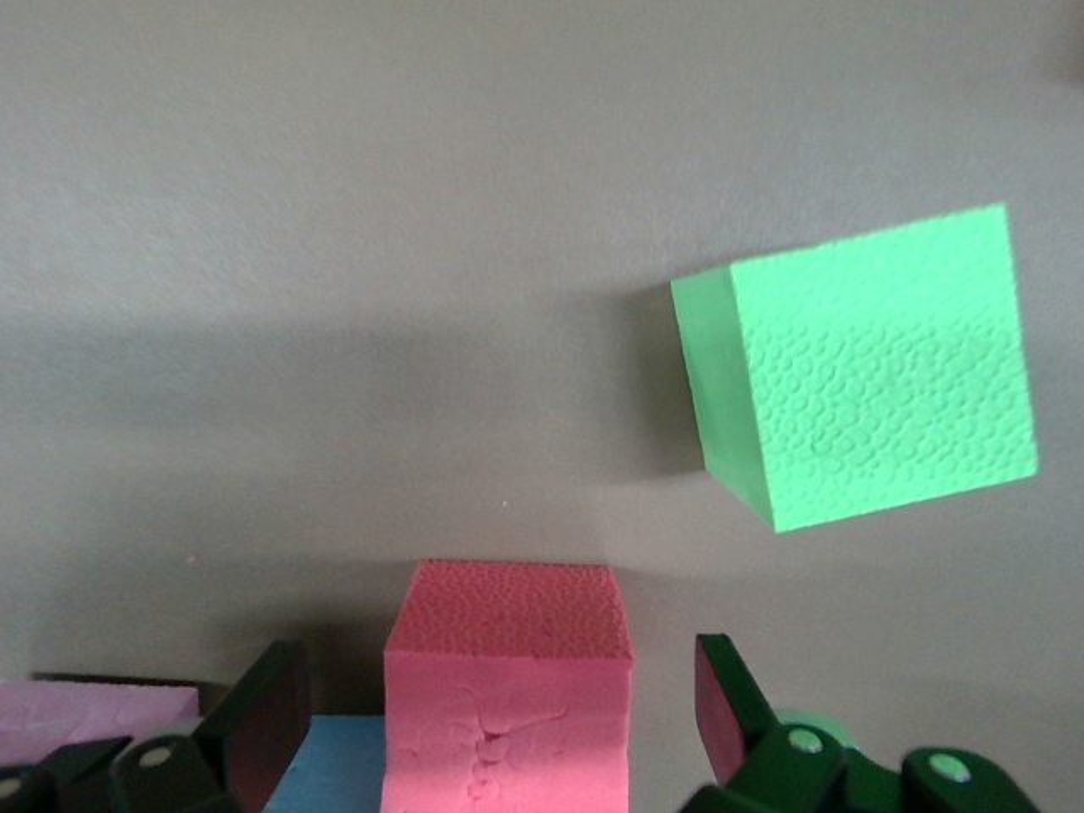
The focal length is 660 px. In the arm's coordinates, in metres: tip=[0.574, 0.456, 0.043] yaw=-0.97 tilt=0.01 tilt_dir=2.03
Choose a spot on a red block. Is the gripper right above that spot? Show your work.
Red block: pixel (503, 686)
Spot straight below the gripper: (502, 647)
Gap right in the image ≈ 0.001 m
Gap up in the image ≈ 0.000 m
Image right, in the arm's axes = (cos(yaw), sin(yaw)) = (cos(-0.97), sin(-0.97)) = (0.565, -0.825)
Image up, in the arm's axes = (-sin(yaw), cos(yaw)) = (0.825, 0.565)
Move = gap right × image right + gap up × image up = 0.001 × (0.565, -0.825) + 0.000 × (0.825, 0.565) = (0.001, -0.001) m
New position = tip + move = (0.574, 0.456) + (0.001, -0.001) = (0.575, 0.455) m
Length of the move = √(0.001² + (-0.001)²) = 0.001 m
Lined up (within 0.02 m)? 0.001 < 0.02, so yes
